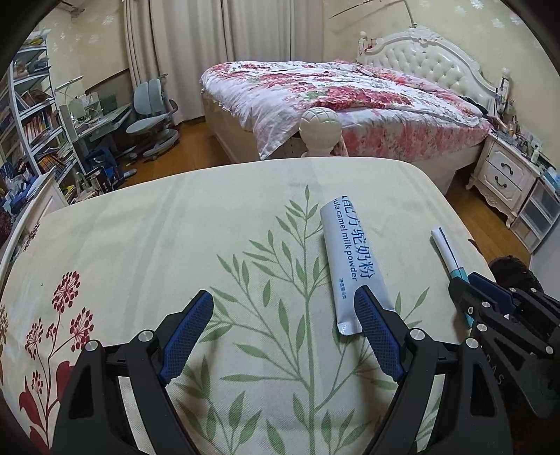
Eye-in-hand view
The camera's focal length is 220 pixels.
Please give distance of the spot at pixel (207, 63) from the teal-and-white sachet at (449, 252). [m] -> 2.794 metres
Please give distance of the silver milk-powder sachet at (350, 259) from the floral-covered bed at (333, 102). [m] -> 0.488 metres
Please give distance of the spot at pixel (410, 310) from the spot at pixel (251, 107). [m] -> 0.581 metres
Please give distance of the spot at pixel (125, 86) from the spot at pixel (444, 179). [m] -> 3.170 metres
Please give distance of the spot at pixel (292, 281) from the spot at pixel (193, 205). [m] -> 0.132 metres
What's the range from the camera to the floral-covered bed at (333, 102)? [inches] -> 18.0 inches
